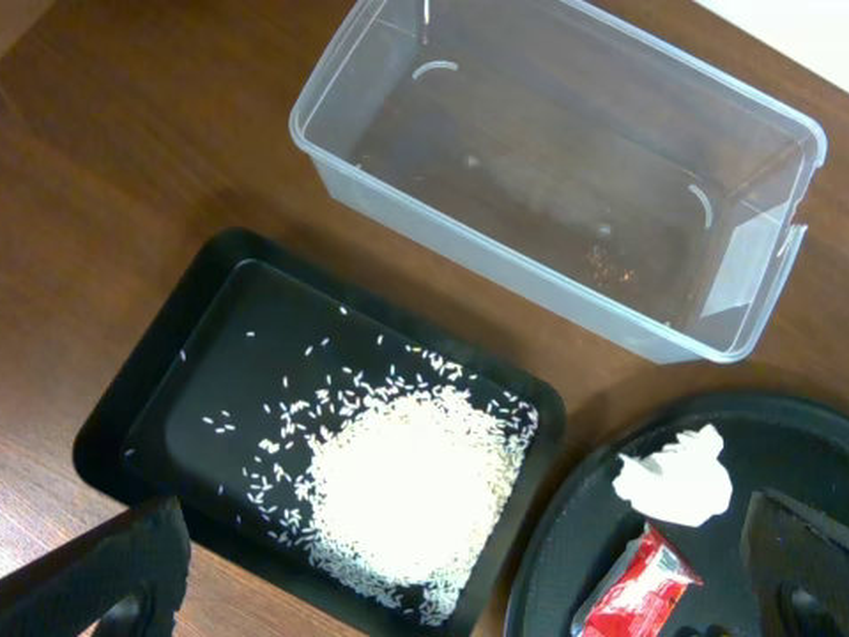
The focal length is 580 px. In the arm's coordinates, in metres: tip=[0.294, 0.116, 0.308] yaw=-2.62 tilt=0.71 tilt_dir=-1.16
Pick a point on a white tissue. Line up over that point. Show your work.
White tissue: pixel (674, 485)
Spot straight below the gripper: (424, 478)
Offset right in the image ≈ 0.165 m
Offset up in the image ≈ -0.002 m
Image right, in the arm's axes = (cos(yaw), sin(yaw)) = (cos(-2.62), sin(-2.62)) = (-0.867, -0.498)
Image up, in the arm's axes = (-sin(yaw), cos(yaw)) = (0.498, -0.867)
Move = offset right × image right + offset up × image up = 0.165 × (-0.867, -0.498) + (-0.002) × (0.498, -0.867) = (-0.144, -0.080) m
New position = tip + move = (0.294, 0.116) + (-0.144, -0.080) = (0.150, 0.036) m
Distance to move = √((-0.144)² + (-0.080)²) = 0.165 m
Lined up before moving (within 0.02 m)? 0.165 ≥ 0.02, so no
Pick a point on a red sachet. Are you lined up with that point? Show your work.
Red sachet: pixel (632, 602)
Spot straight below the gripper: (424, 478)
Offset right in the image ≈ 0.141 m
Offset up in the image ≈ -0.079 m
Image right, in the arm's axes = (cos(yaw), sin(yaw)) = (cos(-2.62), sin(-2.62)) = (-0.867, -0.498)
Image up, in the arm's axes = (-sin(yaw), cos(yaw)) = (0.498, -0.867)
Move = offset right × image right + offset up × image up = 0.141 × (-0.867, -0.498) + (-0.079) × (0.498, -0.867) = (-0.162, -0.002) m
New position = tip + move = (0.294, 0.116) + (-0.162, -0.002) = (0.132, 0.114) m
Distance to move = √((-0.162)² + (-0.002)²) = 0.162 m
Lined up (within 0.02 m)? 0.162 ≥ 0.02, so no
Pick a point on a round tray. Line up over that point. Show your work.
Round tray: pixel (800, 450)
Spot straight below the gripper: (424, 478)
Offset right in the image ≈ 0.283 m
Offset up in the image ≈ 0.023 m
Image right, in the arm's axes = (cos(yaw), sin(yaw)) = (cos(-2.62), sin(-2.62)) = (-0.867, -0.498)
Image up, in the arm's axes = (-sin(yaw), cos(yaw)) = (0.498, -0.867)
Move = offset right × image right + offset up × image up = 0.283 × (-0.867, -0.498) + 0.023 × (0.498, -0.867) = (-0.234, -0.161) m
New position = tip + move = (0.294, 0.116) + (-0.234, -0.161) = (0.060, -0.045) m
Distance to move = √((-0.234)² + (-0.161)²) = 0.284 m
Lined up before moving (within 0.02 m)? 0.284 ≥ 0.02, so no
